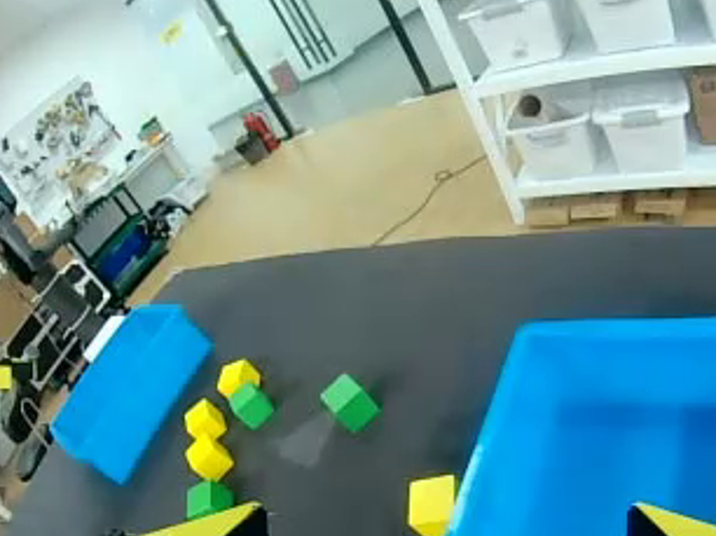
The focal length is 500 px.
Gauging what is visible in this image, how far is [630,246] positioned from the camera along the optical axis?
375 millimetres

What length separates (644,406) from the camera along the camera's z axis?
0.838 ft

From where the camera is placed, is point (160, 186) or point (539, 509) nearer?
point (539, 509)

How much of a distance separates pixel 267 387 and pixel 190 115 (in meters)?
4.79

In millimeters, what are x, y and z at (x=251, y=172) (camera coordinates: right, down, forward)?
(-968, -863, 4322)

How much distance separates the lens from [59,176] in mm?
3757

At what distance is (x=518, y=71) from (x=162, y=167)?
12.613 ft

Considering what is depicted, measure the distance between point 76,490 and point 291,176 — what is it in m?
3.12

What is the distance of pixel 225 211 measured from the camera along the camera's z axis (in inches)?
148.66

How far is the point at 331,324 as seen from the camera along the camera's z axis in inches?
20.49

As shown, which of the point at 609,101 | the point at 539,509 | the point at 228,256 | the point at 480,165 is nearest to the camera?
the point at 539,509

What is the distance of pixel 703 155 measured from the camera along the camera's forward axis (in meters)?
1.25

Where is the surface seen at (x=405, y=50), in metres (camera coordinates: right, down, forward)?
(0.275, -1.583, 3.338)

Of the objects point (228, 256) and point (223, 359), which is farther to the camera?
point (228, 256)

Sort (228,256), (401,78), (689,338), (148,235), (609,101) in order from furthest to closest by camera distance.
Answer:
1. (148,235)
2. (401,78)
3. (228,256)
4. (609,101)
5. (689,338)

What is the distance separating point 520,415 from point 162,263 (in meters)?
3.89

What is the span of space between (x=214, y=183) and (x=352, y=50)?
1.95 meters

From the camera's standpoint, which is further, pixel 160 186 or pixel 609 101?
pixel 160 186

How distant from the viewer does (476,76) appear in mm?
1566

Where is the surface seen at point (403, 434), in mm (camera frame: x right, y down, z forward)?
(32, 125, 357)

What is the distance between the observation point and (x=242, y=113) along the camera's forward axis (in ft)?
14.55

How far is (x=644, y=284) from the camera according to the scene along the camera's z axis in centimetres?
33.7

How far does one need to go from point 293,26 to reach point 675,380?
402.3 cm
